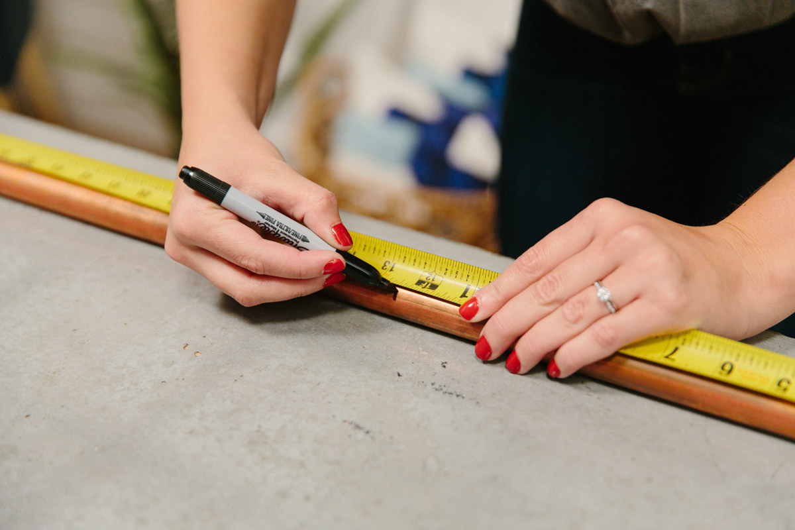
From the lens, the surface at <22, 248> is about 39.9 centimeters away.
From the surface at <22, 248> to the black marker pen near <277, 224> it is 20.2 centimeters.
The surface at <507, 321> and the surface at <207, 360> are 16.3 centimeters apart.
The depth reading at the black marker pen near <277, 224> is 32.3 centimeters.
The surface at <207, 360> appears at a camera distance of 32.3 centimeters.
